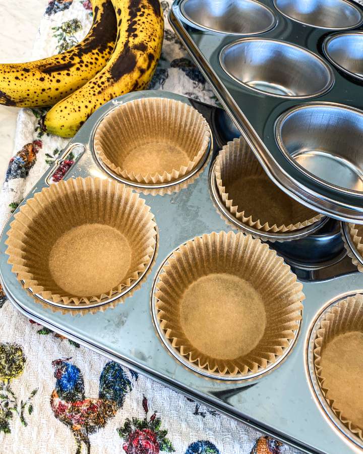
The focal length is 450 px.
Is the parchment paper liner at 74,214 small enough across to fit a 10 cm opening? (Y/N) Y
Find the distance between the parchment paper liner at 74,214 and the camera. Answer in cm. The parchment paper liner at 74,214 sits 23.3 cm from the camera.
